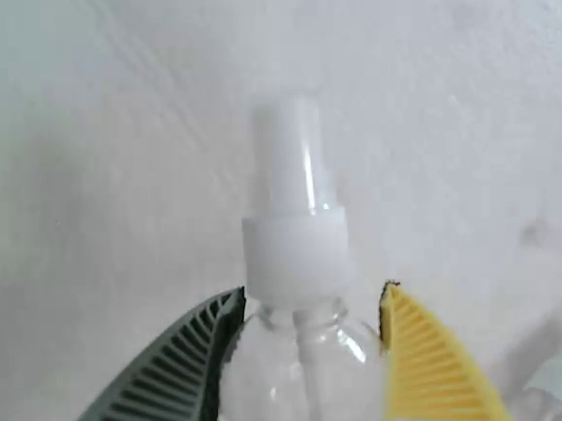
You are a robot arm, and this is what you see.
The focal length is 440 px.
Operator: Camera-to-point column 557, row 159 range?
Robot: 225 millimeters
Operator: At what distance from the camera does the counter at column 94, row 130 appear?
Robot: 188 millimeters
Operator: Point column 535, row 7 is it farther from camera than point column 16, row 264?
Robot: yes
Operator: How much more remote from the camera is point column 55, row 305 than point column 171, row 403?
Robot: 85 millimeters
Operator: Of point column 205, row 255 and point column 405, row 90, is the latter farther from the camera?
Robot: yes
